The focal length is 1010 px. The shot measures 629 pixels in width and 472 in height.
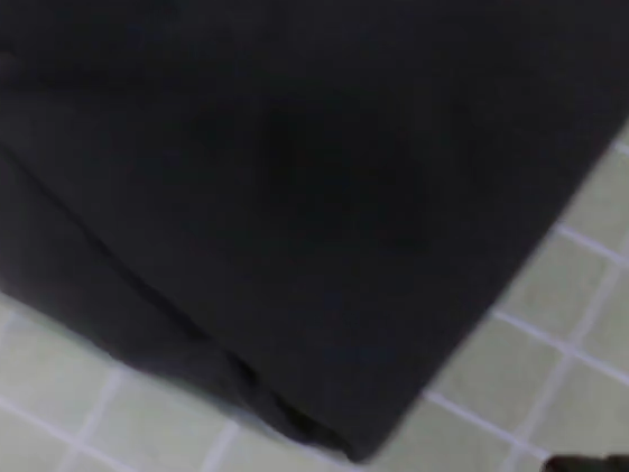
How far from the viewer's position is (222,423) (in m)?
0.38

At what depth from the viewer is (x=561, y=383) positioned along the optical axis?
1.264 ft

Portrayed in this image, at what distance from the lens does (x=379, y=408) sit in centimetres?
34.3

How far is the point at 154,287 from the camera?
1.132 ft

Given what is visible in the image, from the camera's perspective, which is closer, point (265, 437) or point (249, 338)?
point (249, 338)

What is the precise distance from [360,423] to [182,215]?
92 mm

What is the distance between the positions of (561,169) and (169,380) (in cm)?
15.9

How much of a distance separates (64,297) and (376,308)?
0.363ft

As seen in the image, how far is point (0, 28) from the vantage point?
1.128ft

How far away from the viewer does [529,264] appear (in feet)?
1.29

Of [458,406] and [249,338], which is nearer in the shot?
[249,338]

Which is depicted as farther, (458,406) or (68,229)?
(458,406)

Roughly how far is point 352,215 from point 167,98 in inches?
2.99

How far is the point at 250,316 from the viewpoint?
33.7cm

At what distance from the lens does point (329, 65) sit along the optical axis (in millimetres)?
355

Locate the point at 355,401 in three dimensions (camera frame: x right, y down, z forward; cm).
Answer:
(1.4, 5.5, 33.9)

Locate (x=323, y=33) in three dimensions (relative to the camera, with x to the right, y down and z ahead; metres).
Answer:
(0.003, -0.071, 0.358)

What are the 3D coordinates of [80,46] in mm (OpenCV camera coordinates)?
(-81, -66, 348)

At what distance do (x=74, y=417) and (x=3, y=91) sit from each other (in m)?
0.12

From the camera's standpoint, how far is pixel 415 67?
1.159 ft

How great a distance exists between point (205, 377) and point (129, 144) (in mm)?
86
